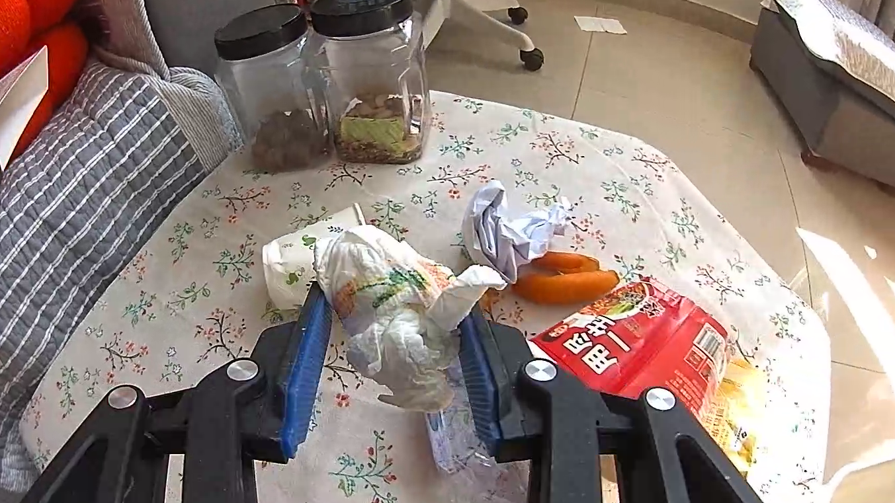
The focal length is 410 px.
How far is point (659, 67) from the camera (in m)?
0.965
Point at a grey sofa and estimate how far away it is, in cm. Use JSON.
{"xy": [84, 186], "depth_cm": 31.2}
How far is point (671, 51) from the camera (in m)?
1.029
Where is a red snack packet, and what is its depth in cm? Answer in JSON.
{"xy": [653, 344], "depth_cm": 16.9}
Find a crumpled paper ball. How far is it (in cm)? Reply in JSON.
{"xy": [511, 229], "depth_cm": 26.2}
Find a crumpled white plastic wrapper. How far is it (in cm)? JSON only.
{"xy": [395, 311], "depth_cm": 9.8}
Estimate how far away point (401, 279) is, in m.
0.101
